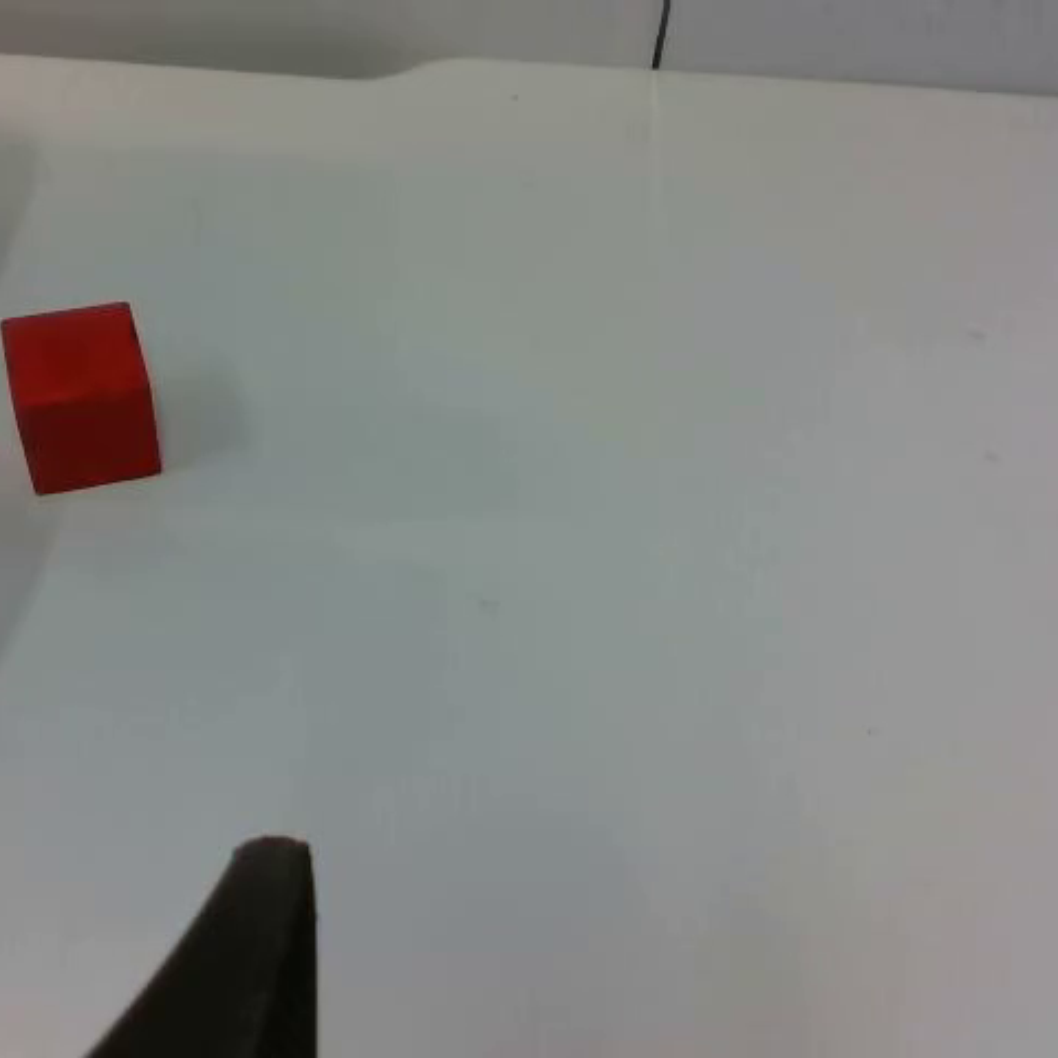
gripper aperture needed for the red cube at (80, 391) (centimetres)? About 4.8 centimeters.
